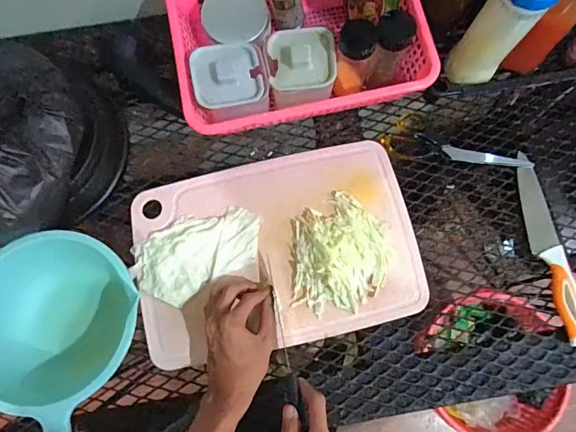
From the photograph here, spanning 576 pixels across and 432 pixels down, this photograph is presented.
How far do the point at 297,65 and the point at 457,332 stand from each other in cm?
38.1

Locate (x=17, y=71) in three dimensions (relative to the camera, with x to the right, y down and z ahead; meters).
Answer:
(-0.304, -0.162, 0.460)

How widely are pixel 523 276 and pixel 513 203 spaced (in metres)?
0.096

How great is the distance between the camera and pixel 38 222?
46.0 cm

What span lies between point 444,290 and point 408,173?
16.0 cm

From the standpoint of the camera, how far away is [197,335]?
1.683ft

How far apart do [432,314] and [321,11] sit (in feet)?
1.482

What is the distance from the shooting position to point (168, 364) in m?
0.499

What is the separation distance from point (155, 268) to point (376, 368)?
0.983 feet

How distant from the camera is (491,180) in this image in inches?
22.15

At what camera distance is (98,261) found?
0.519 m

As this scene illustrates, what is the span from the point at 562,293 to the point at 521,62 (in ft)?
1.011

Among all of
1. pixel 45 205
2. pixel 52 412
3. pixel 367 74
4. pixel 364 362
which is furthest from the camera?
pixel 367 74

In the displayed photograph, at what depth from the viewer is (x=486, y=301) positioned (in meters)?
0.523

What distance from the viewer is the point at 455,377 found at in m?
0.499

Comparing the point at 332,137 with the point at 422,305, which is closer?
the point at 422,305

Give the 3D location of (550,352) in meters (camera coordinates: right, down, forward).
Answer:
(0.317, 0.165, 0.504)

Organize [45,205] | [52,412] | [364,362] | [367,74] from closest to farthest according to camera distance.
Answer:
1. [52,412]
2. [45,205]
3. [364,362]
4. [367,74]

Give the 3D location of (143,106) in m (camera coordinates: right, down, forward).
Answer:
(-0.208, -0.158, 0.594)

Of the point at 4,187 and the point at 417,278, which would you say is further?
the point at 417,278

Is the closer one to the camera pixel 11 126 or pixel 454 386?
pixel 11 126

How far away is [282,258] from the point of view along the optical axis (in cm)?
52.8

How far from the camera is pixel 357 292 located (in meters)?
0.510
